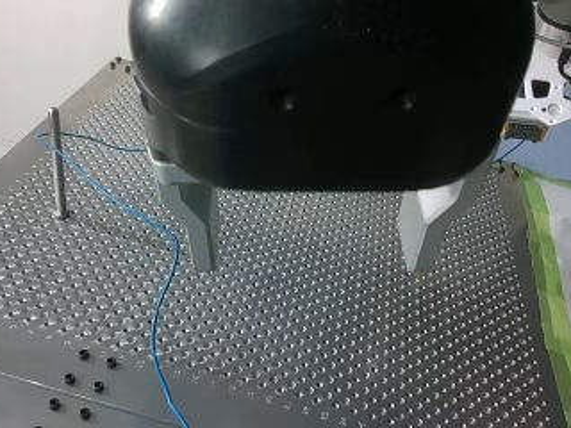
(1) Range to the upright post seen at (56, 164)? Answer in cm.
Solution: about 65.5 cm
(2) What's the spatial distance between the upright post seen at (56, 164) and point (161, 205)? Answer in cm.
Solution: about 15.8 cm
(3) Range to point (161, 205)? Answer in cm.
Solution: about 76.6 cm
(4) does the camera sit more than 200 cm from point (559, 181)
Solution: no
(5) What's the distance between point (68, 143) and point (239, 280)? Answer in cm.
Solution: about 36.8 cm
